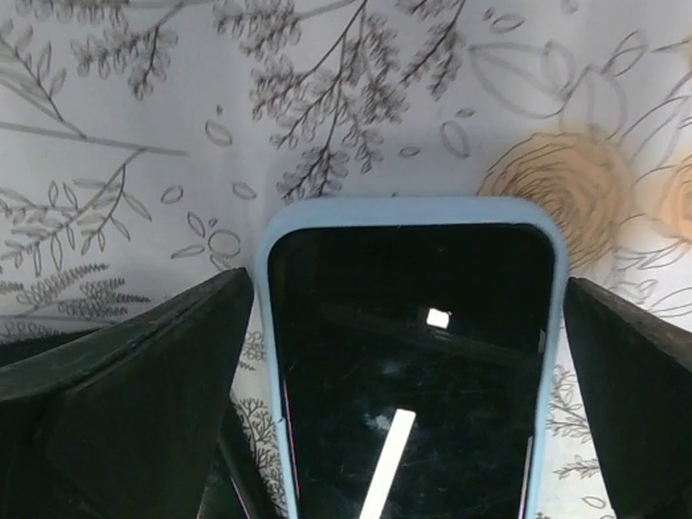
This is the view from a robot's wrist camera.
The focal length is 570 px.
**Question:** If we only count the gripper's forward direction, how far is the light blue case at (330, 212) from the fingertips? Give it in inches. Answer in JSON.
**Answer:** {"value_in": 0.4}

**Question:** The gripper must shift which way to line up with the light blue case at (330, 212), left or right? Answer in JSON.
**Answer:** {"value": "left"}

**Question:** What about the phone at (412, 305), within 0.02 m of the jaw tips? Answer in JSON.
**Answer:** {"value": true}

